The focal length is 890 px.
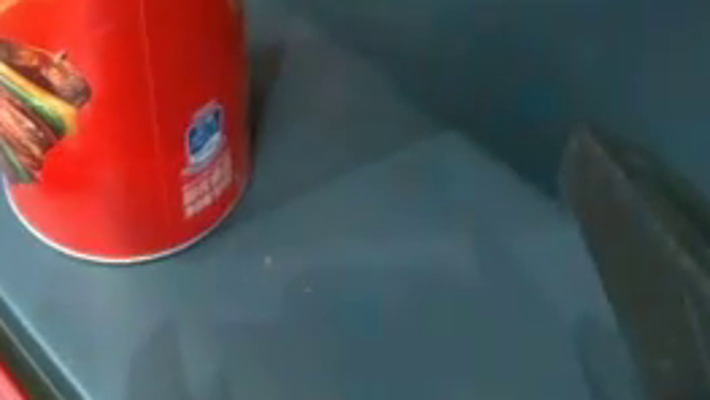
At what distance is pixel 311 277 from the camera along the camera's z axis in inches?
9.24

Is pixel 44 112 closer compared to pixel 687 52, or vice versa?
pixel 44 112

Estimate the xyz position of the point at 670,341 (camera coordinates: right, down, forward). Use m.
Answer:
(0.033, 0.015, 0.106)

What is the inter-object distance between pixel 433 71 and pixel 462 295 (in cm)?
7.8

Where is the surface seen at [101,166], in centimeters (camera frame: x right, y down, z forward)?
(-5.8, -0.8, 19.5)

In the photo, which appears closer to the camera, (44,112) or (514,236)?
(44,112)

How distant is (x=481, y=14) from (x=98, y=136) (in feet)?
0.499

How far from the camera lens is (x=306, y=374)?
0.718 ft

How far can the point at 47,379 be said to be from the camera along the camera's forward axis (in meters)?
0.212

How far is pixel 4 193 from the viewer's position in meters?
0.240

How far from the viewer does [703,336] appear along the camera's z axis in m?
0.100

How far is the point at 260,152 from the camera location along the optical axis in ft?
0.841

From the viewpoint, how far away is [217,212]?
0.751ft

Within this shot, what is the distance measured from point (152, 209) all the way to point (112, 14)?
6.2 cm

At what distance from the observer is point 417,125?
0.268 metres

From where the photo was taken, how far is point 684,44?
0.297 meters

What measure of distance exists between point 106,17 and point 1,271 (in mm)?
95

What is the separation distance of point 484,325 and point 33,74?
0.127 metres

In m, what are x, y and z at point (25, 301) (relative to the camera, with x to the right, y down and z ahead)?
(-0.086, 0.027, 0.221)

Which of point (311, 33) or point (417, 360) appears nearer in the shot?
point (417, 360)

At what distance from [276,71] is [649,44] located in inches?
4.54
